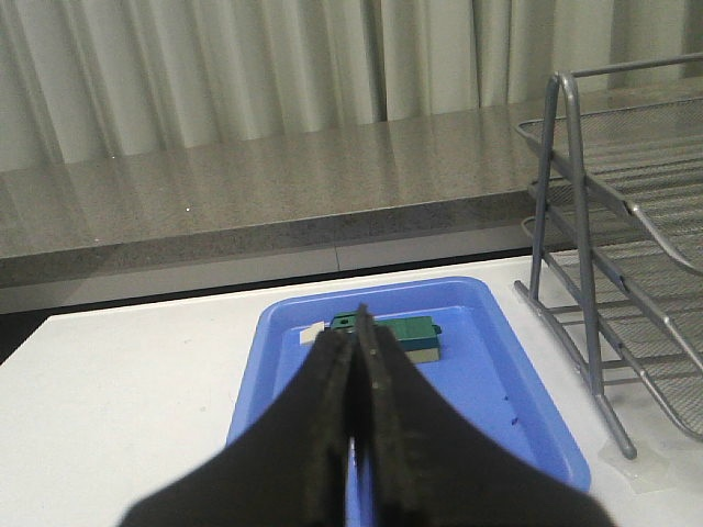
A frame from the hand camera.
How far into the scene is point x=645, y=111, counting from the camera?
62.7 cm

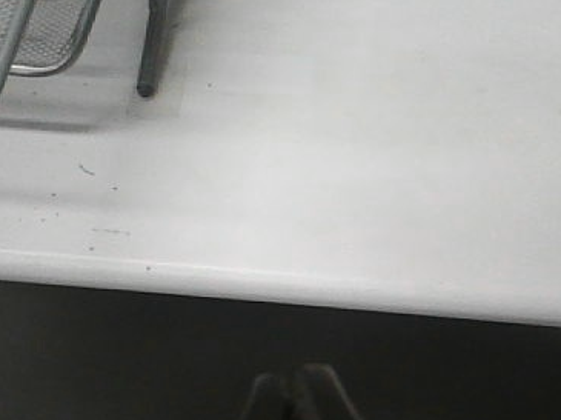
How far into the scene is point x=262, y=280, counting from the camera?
38.0 cm

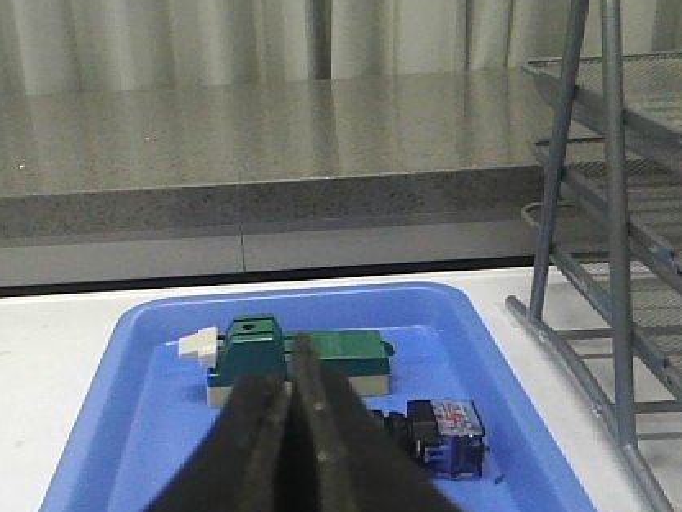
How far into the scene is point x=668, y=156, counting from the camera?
39.6 cm

